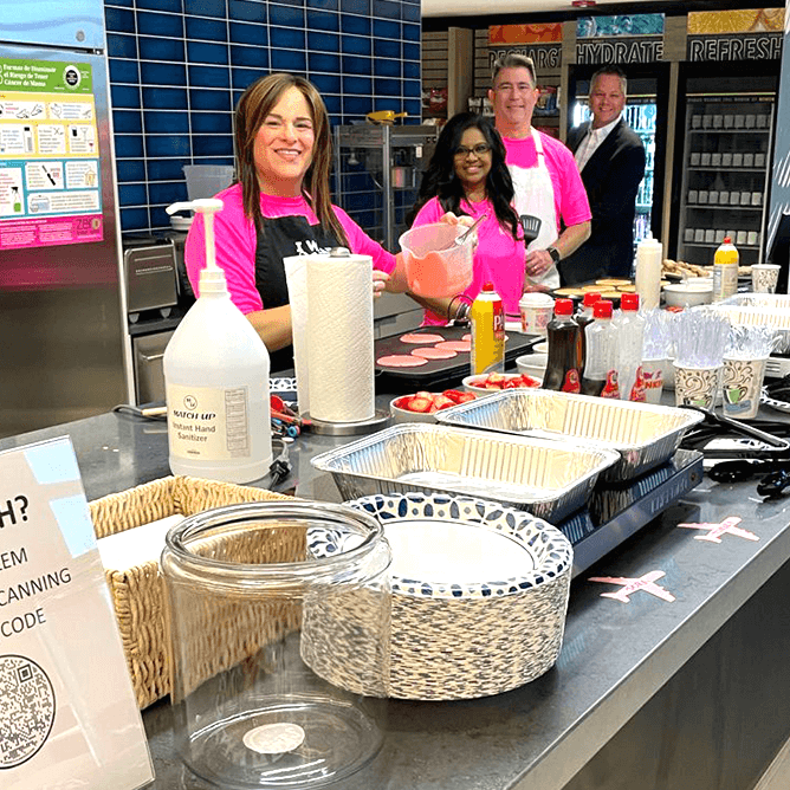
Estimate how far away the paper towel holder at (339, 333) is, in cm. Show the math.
Edges: (335, 255), (346, 434)
Real span ≈ 32.3 cm
Apparent span = √((346 − 335)² + (434 − 255)²) = 179 px
Focal length ≈ 1050 px
Depth = focal length × real span ÷ apparent span = 1050 × 32.3 ÷ 179 = 189.5 cm
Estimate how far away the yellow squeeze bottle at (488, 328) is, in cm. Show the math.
Edges: (487, 281), (488, 373)
Real span ≈ 19.0 cm
Apparent span = √((488 − 487)² + (373 − 281)²) = 92 px
Depth = focal length × real span ÷ apparent span = 1050 × 19.0 ÷ 92 = 216.8 cm
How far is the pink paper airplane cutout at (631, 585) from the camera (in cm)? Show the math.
Edges: (589, 578), (664, 576)
Real span ≈ 9.5 cm
Apparent span = √((664 − 589)² + (578 − 576)²) = 75 px
Depth = focal length × real span ÷ apparent span = 1050 × 9.5 ÷ 75 = 133.0 cm
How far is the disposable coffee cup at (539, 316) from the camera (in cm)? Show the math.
Edges: (536, 292), (536, 335)
Real span ≈ 10.6 cm
Apparent span = 335 − 292 = 43 px
Depth = focal length × real span ÷ apparent span = 1050 × 10.6 ÷ 43 = 258.8 cm
